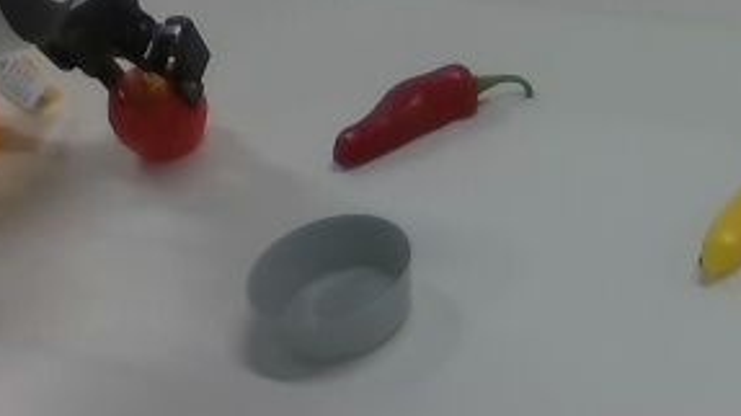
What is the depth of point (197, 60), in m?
1.278
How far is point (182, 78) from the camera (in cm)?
128.6
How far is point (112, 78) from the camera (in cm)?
133.1
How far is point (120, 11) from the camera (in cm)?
121.0
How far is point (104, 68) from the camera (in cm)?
131.9
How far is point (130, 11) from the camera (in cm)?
122.1
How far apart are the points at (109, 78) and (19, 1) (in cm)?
31.0
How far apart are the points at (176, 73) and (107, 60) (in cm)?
8.2
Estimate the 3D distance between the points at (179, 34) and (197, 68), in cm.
4.6
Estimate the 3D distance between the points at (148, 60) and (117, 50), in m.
0.027
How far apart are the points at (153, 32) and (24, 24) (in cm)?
20.7
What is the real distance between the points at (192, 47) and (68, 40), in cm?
9.7
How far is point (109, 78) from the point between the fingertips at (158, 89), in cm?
4.1
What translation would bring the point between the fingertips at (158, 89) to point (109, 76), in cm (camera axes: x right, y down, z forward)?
-3.8, -1.1, -1.1
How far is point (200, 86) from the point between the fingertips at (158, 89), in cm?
4.6
